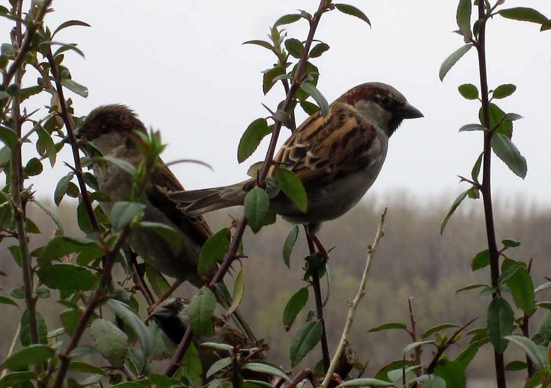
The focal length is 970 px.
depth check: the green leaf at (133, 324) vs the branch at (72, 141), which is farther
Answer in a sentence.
Checking the green leaf at (133, 324) against the branch at (72, 141), the farther from the camera turns out to be the branch.
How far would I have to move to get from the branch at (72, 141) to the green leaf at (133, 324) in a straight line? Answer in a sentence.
The segment joining the branch at (72, 141) and the green leaf at (133, 324) has a length of 17.6 centimetres.
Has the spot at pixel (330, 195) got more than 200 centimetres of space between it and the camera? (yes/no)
no
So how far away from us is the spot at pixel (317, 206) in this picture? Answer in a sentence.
Seen from the camera, the spot at pixel (317, 206) lies at a depth of 83.7 centimetres.
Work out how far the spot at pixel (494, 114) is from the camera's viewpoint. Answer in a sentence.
Seen from the camera, the spot at pixel (494, 114) lies at a depth of 57.7 centimetres.
